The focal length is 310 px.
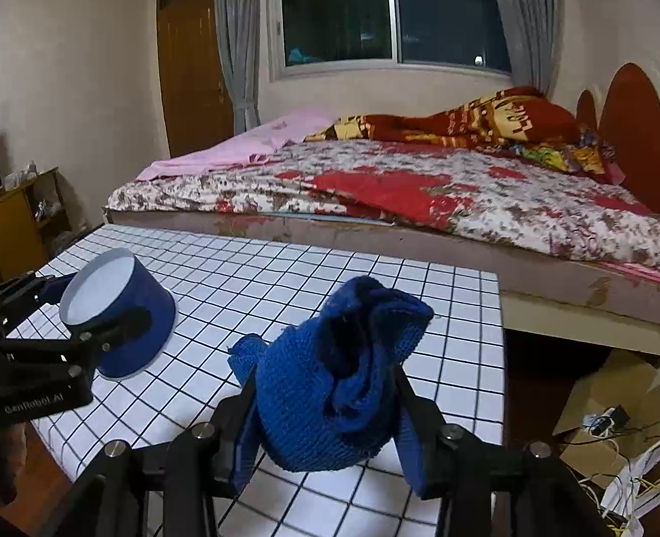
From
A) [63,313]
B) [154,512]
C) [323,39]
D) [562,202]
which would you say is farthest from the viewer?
[323,39]

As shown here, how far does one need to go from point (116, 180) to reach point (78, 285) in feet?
8.824

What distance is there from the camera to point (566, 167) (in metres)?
0.912

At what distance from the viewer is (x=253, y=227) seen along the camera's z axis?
0.702 meters

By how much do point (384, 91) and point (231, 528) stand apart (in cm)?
212.0

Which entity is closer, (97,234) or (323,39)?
(97,234)

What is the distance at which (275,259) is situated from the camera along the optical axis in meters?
0.562

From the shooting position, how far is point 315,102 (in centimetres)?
192.0

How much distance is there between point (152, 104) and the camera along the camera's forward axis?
2.253 meters

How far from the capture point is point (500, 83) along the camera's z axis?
1.452 meters

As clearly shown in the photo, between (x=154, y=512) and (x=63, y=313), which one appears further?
(x=154, y=512)

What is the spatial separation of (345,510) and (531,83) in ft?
6.767

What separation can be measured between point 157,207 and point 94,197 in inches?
74.20

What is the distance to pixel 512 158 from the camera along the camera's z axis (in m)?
1.038

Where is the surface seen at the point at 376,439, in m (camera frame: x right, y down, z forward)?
(0.015, 0.052, 0.084)

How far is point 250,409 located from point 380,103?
206.8 centimetres

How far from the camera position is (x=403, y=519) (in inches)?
7.10

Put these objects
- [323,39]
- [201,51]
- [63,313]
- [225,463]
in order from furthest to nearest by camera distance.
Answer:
[201,51] → [323,39] → [63,313] → [225,463]

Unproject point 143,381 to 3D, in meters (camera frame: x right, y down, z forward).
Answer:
(-0.238, 0.140, 0.321)

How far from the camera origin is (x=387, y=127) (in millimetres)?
1354

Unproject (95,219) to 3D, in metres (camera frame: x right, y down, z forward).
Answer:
(-1.939, -0.446, 2.002)

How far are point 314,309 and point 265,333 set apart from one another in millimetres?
77

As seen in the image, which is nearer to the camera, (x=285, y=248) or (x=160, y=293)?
(x=160, y=293)
